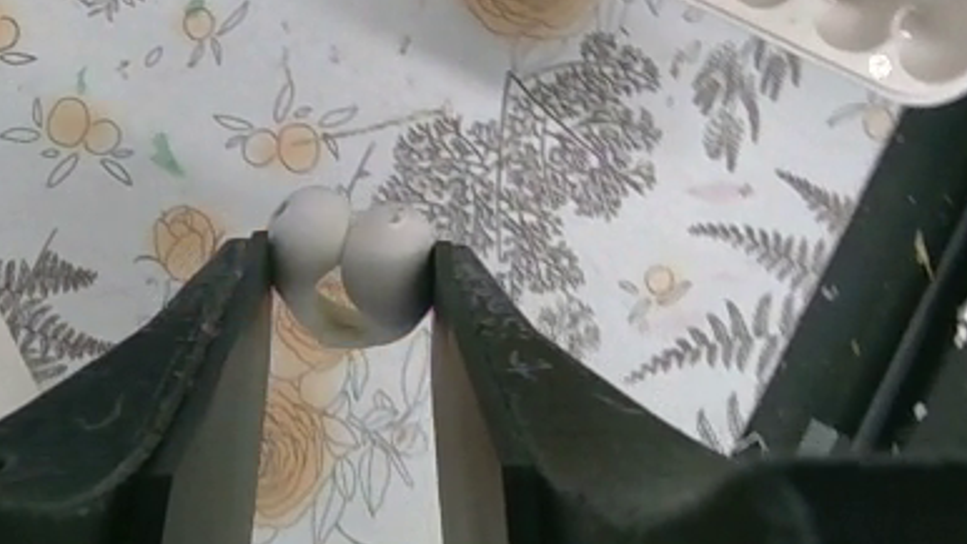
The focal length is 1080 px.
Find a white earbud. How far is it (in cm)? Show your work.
Location: (377, 244)
Edges: (351, 219), (351, 344)
Size in the image = 344 - 219 = 125 px
Actual size ≈ 1.8 cm
Depth = focal length · actual size / size in the image = 1080 · 1.8 / 125 = 15.6 cm
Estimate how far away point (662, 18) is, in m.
0.289
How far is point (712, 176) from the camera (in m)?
0.288
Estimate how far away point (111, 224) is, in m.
0.284
